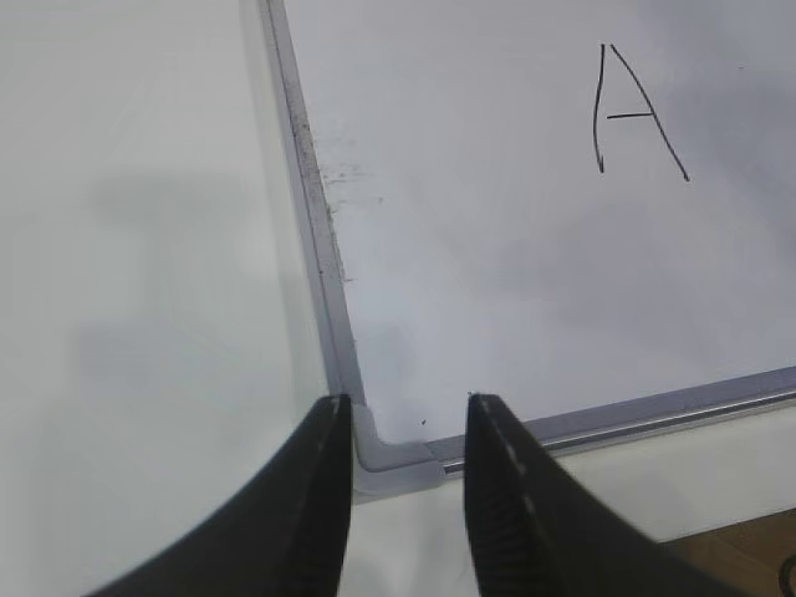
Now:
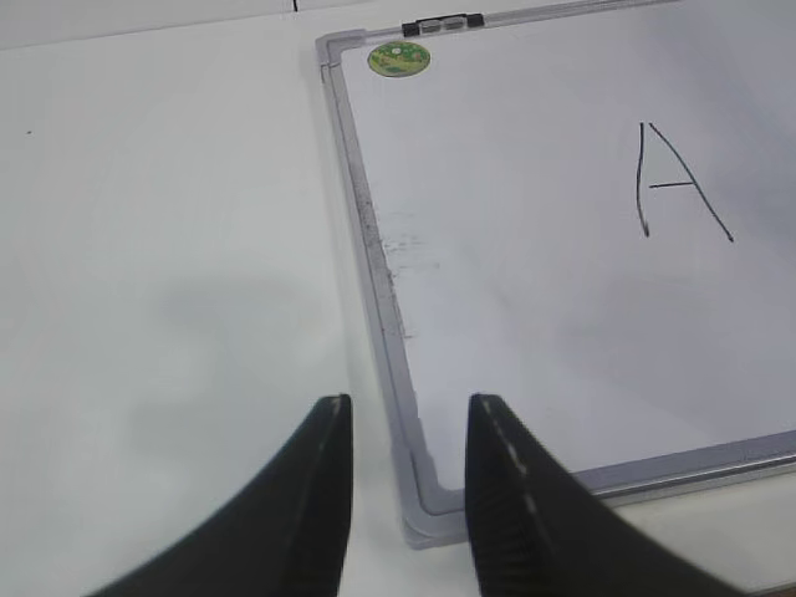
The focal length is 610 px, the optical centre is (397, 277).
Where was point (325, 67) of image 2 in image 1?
out of view
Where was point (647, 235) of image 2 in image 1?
[602, 171]
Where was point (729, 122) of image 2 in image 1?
[691, 48]
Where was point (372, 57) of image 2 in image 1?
out of view
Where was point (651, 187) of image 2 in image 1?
[608, 117]
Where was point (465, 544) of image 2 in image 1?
[406, 500]
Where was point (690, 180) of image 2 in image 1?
[649, 111]
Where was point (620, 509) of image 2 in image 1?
[564, 460]
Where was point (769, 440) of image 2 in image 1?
[713, 388]
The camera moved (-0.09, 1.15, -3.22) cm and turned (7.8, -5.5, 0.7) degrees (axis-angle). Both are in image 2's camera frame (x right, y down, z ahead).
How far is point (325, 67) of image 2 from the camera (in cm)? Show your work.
In image 1: out of view, so can't triangulate
Depth ≈ 55.7 cm
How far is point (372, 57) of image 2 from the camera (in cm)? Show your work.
In image 1: out of view, so can't triangulate
Depth ≈ 56.5 cm
